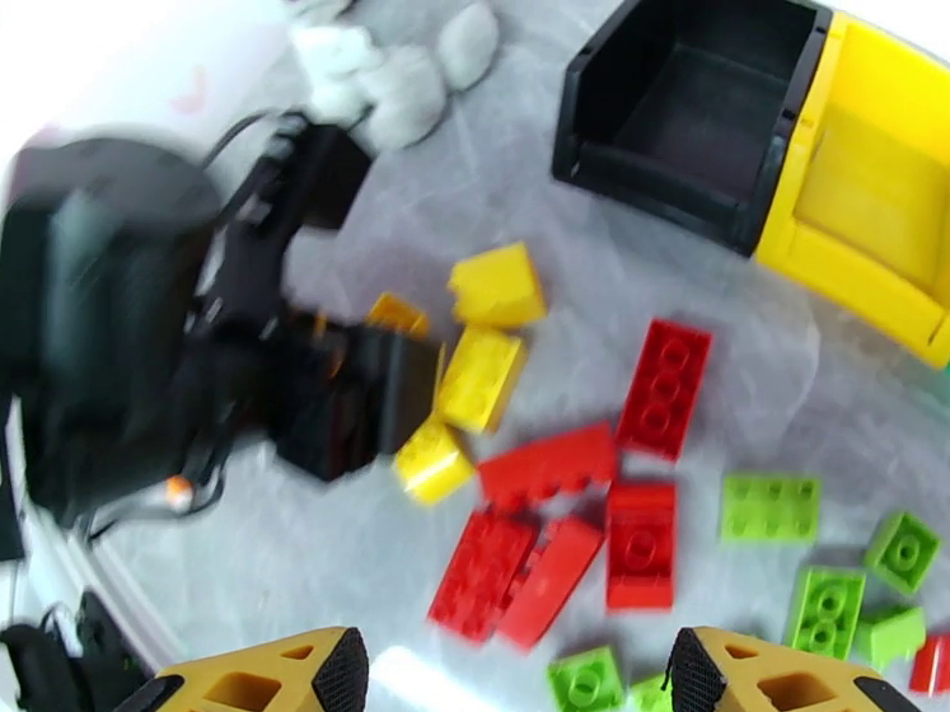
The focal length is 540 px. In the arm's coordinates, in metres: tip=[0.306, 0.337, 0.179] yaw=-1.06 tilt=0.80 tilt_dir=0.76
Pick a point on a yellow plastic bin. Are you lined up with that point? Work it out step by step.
Yellow plastic bin: at (869, 287)
Going straight down, the gripper lands at: (604, 588)
Offset right in the image ≈ 0.142 m
Offset up in the image ≈ 0.127 m
Image right, in the arm's axes = (cos(yaw), sin(yaw)) = (cos(-1.06), sin(-1.06)) = (0.489, -0.872)
Image up, in the arm's axes = (-sin(yaw), cos(yaw)) = (0.872, 0.489)
Move = offset right * image right + offset up * image up = 0.142 * (0.489, -0.872) + 0.127 * (0.872, 0.489) = (0.180, -0.062) m
New position = tip + move = (0.306, 0.337) + (0.180, -0.062) = (0.486, 0.275) m
Distance to move = sqrt(0.180^2 + (-0.062)^2) = 0.190 m
Lined up (within 0.02 m)? 0.190 >= 0.02, so no
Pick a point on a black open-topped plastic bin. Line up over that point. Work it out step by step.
Black open-topped plastic bin: at (653, 192)
Going straight down, the gripper lands at: (604, 588)
Offset right in the image ≈ 0.039 m
Offset up in the image ≈ 0.190 m
Image right, in the arm's axes = (cos(yaw), sin(yaw)) = (cos(-1.06), sin(-1.06)) = (0.489, -0.872)
Image up, in the arm's axes = (-sin(yaw), cos(yaw)) = (0.872, 0.489)
Move = offset right * image right + offset up * image up = 0.039 * (0.489, -0.872) + 0.190 * (0.872, 0.489) = (0.185, 0.059) m
New position = tip + move = (0.306, 0.337) + (0.185, 0.059) = (0.491, 0.396) m
Distance to move = sqrt(0.185^2 + 0.059^2) = 0.194 m
Lined up already (within 0.02 m)? 0.194 >= 0.02, so no
